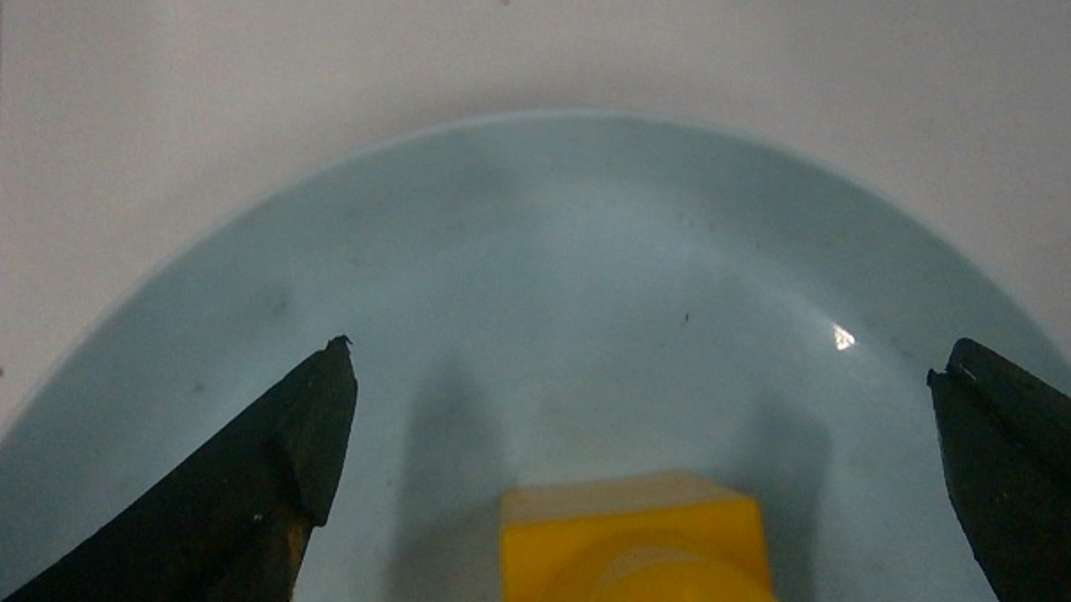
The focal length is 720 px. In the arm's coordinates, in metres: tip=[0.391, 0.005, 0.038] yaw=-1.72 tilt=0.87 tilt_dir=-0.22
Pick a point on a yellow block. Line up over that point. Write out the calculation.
Yellow block: pixel (636, 555)
Spot straight below the gripper: (618, 393)
Offset right in the image ≈ -0.005 m, ignoring height (the point only appears right of the landing spot because of the viewpoint)
Offset up in the image ≈ -0.022 m
Image right, in the arm's axes = (cos(yaw), sin(yaw)) = (cos(-1.72), sin(-1.72)) = (-0.149, -0.989)
Image up, in the arm's axes = (-sin(yaw), cos(yaw)) = (0.989, -0.149)
Move = offset right × image right + offset up × image up = -0.005 × (-0.149, -0.989) + (-0.022) × (0.989, -0.149) = (-0.021, 0.008) m
Goal = tip + move = (0.391, 0.005) + (-0.021, 0.008) = (0.370, 0.013) m
Distance to move = √((-0.021)² + 0.008²) = 0.022 m
Lined up before moving (within 0.02 m)? 0.022 ≥ 0.02, so no
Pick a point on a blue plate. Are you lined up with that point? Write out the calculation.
Blue plate: pixel (583, 274)
Spot straight below the gripper: (618, 393)
Offset right in the image ≈ -0.006 m
Offset up in the image ≈ 0.020 m
Image right, in the arm's axes = (cos(yaw), sin(yaw)) = (cos(-1.72), sin(-1.72)) = (-0.149, -0.989)
Image up, in the arm's axes = (-sin(yaw), cos(yaw)) = (0.989, -0.149)
Move = offset right × image right + offset up × image up = -0.006 × (-0.149, -0.989) + 0.020 × (0.989, -0.149) = (0.021, 0.003) m
Goal = tip + move = (0.391, 0.005) + (0.021, 0.003) = (0.412, 0.008) m
Distance to move = √(0.021² + 0.003²) = 0.021 m
Lined up (within 0.02 m)? 0.021 ≥ 0.02, so no
